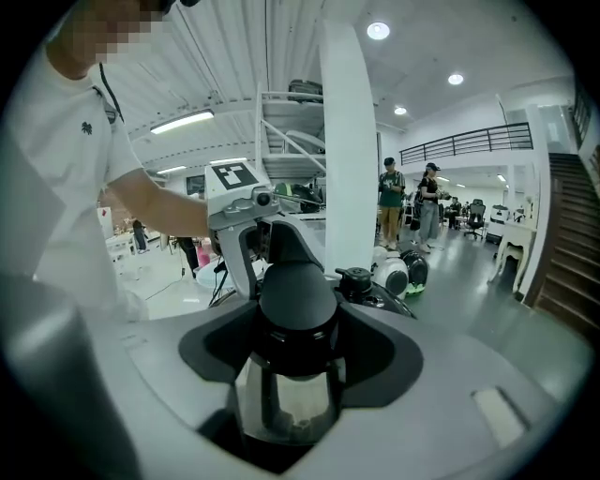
Which of pixel column 211, row 232 and pixel column 274, row 170 is at the front, depth-wise?
pixel column 211, row 232
What is the distance between pixel column 385, row 114 and pixel column 414, row 267, measured point to point?
approx. 6.93 meters
How far are pixel column 211, row 232 and pixel column 309, row 131 from each other?
approx. 1.60 meters
Which of pixel column 385, row 114 and pixel column 309, row 131 is at the front, depth-wise?
pixel column 309, row 131
Pixel column 417, row 169: less than 3 meters from camera?
no
Which one is deeper in the image, pixel column 414, row 267 or pixel column 243, row 122?
pixel column 243, row 122
What is the distance between pixel column 417, row 169 and pixel column 243, row 122, measured point to point?
approx. 7.20 meters
